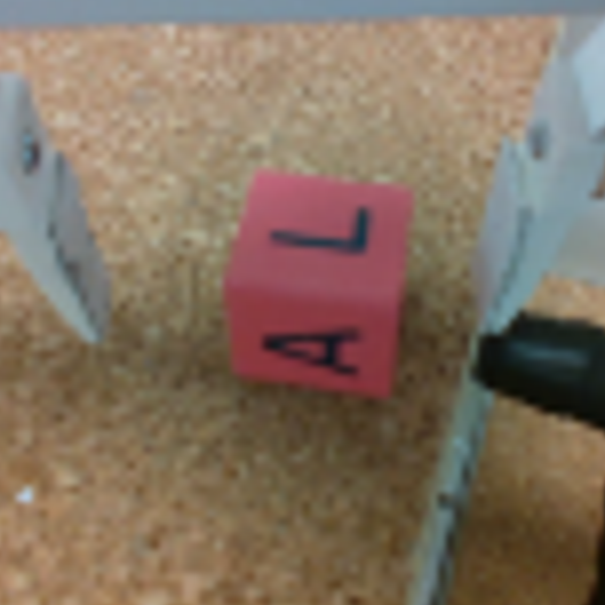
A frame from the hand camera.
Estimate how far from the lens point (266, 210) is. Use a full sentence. From the look of it, point (266, 210) is 6.9in from the camera.
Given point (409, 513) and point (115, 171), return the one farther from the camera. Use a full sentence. Between point (409, 513) and point (115, 171), the one lying at greater depth is point (115, 171).
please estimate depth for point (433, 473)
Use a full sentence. Relative to the camera, point (433, 473) sits at a depth of 7.0in.
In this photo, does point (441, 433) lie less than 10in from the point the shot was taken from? Yes
